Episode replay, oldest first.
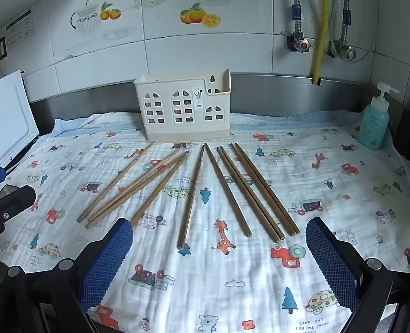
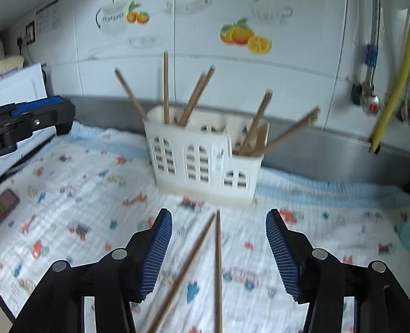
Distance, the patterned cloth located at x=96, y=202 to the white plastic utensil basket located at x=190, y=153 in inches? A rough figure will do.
8
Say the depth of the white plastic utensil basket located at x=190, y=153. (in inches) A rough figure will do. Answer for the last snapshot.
13
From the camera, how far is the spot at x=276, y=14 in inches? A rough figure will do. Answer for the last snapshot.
12
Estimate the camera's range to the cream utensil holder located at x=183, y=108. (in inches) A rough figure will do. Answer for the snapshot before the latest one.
16
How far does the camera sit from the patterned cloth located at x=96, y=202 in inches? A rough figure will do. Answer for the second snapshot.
15
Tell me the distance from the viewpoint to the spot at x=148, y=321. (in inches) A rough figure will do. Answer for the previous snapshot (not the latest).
7
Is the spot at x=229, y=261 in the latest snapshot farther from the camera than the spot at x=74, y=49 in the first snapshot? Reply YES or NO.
NO
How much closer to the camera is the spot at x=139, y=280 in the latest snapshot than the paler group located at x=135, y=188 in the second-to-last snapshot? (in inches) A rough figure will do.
11
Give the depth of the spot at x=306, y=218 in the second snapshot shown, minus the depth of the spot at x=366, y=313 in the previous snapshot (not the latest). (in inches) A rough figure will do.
12
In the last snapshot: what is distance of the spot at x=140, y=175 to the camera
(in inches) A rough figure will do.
17
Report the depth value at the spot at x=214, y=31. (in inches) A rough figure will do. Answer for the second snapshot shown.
14
